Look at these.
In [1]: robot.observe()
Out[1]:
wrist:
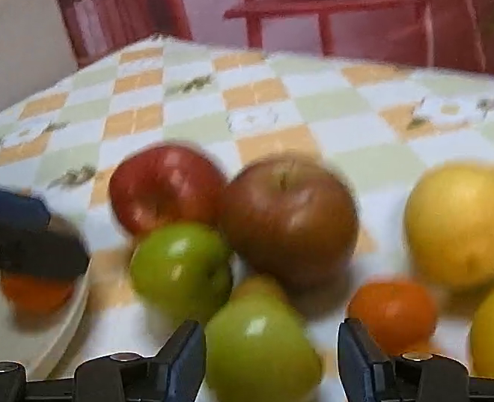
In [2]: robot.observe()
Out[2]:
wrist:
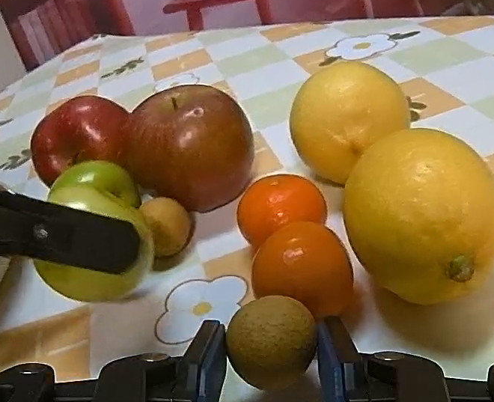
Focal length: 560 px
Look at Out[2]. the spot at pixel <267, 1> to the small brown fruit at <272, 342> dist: 914 mm
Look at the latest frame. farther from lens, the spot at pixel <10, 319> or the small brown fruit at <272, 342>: the spot at pixel <10, 319>
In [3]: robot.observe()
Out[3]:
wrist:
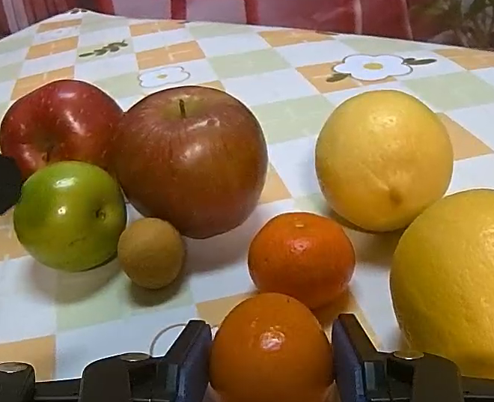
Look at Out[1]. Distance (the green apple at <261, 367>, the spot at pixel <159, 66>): 490 mm
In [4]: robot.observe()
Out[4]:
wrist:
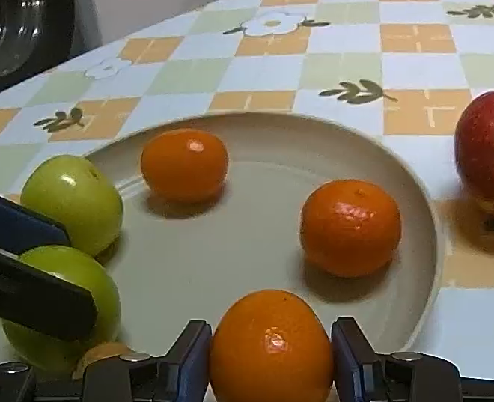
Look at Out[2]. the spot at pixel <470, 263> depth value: 154 mm
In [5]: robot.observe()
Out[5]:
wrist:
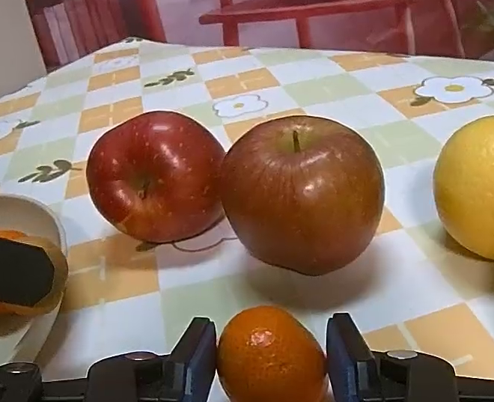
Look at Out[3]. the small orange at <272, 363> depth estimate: 128 mm
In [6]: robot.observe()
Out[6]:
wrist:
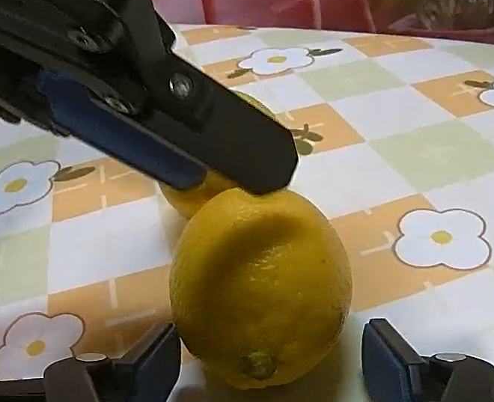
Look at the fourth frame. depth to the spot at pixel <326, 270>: 224 mm
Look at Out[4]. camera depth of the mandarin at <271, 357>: 129 mm
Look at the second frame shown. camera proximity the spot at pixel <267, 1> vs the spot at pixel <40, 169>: the spot at pixel <40, 169>
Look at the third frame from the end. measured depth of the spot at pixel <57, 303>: 167 mm
